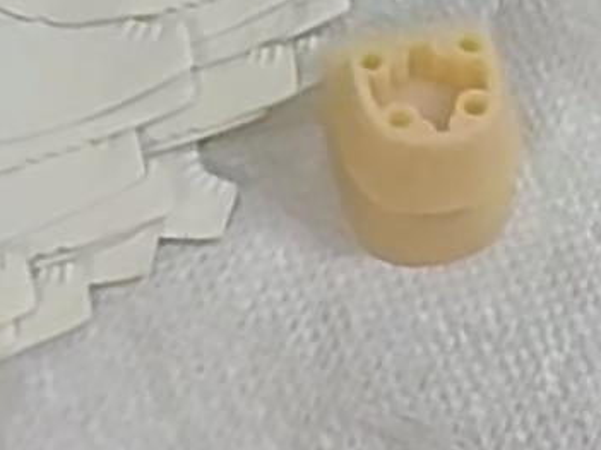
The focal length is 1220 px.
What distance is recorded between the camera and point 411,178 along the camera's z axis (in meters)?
0.255

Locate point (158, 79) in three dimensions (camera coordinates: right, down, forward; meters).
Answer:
(-0.033, -0.034, 0.287)

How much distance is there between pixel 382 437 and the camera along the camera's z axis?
0.847ft

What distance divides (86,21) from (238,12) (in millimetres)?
37

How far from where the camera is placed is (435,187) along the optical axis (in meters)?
0.256

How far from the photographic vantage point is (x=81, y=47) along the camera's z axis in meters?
0.293

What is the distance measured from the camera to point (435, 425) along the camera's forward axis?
25.8 centimetres

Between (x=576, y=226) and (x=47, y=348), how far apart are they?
11.9 centimetres

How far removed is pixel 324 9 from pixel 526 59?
5.0 cm

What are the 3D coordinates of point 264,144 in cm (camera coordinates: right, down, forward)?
(-0.8, -1.9, 29.0)

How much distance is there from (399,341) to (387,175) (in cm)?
3.7

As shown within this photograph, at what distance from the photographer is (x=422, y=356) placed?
264 millimetres

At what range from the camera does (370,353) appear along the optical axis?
26.5 cm

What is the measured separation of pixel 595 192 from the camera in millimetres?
276

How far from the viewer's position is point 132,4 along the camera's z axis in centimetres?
29.6

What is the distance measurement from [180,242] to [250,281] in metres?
0.018

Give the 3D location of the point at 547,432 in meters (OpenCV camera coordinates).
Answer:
(0.052, 0.044, 0.256)
